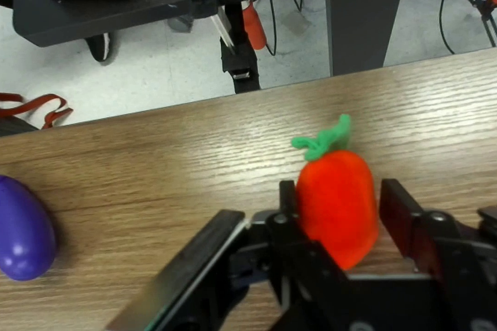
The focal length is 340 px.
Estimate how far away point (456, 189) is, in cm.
18.5
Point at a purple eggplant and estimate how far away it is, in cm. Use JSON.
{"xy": [19, 224], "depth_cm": 20.5}
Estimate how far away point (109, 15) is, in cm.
24.3
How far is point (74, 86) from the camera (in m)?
1.40
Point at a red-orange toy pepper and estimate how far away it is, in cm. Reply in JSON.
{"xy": [338, 219], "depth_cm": 15.9}
